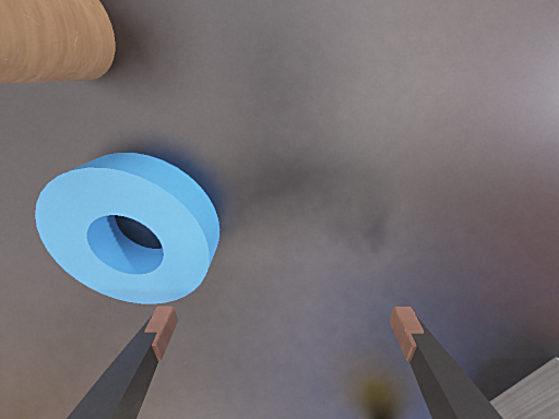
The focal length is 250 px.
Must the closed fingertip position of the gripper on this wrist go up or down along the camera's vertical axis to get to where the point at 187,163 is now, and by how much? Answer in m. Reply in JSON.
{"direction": "up", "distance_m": 0.067}

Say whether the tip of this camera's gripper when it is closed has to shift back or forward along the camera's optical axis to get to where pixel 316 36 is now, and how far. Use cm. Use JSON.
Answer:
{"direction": "back", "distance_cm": 2.8}

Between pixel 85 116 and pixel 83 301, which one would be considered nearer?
pixel 85 116

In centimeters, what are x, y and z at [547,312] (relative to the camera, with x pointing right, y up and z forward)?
(15.9, -6.1, 14.6)

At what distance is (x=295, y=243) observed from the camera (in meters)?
0.126

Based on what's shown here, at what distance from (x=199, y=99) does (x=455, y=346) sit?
212 mm

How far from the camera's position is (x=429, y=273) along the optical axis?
0.438 feet

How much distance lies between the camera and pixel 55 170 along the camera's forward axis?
110 millimetres

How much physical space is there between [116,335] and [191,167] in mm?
141

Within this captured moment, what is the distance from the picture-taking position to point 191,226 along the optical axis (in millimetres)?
100

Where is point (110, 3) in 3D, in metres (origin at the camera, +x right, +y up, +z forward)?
(-0.055, 0.067, 0.081)

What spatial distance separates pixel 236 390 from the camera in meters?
0.200

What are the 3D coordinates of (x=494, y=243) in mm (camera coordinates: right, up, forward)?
(107, -17, 123)

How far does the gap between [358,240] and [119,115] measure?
119 mm

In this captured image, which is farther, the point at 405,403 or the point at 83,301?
the point at 405,403

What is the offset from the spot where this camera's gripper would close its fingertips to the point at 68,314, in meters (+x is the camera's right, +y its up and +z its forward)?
(-0.138, -0.021, 0.048)

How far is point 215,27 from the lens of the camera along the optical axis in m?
0.083

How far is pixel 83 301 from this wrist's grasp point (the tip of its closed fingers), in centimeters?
13.0

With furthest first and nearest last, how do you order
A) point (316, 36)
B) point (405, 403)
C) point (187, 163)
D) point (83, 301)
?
point (405, 403) > point (83, 301) > point (187, 163) > point (316, 36)

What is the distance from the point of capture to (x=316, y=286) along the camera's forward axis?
0.141 m

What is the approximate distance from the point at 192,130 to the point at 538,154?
142mm

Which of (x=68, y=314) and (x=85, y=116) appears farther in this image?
(x=68, y=314)

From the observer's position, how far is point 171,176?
0.101m

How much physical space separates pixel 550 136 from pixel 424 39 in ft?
0.219

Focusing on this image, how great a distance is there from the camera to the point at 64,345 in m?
0.175

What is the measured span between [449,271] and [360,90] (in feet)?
0.352

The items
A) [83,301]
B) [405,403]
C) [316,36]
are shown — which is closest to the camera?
[316,36]
